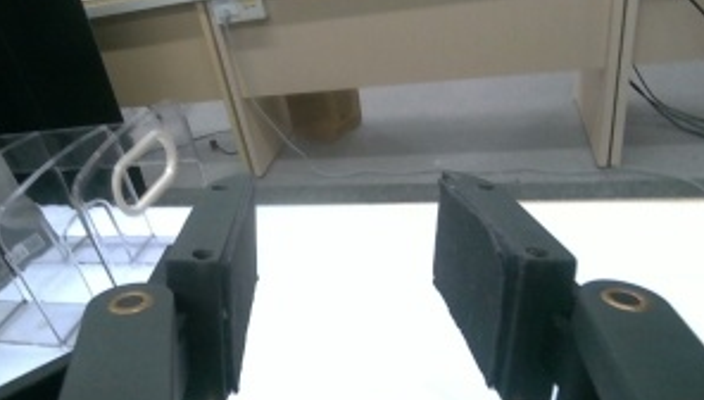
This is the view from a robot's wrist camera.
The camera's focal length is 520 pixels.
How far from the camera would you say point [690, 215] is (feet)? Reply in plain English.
Its depth is about 1.4 ft.
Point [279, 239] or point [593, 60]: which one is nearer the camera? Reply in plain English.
point [279, 239]
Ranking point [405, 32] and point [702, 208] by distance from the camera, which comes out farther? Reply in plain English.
Point [405, 32] is the more distant one.
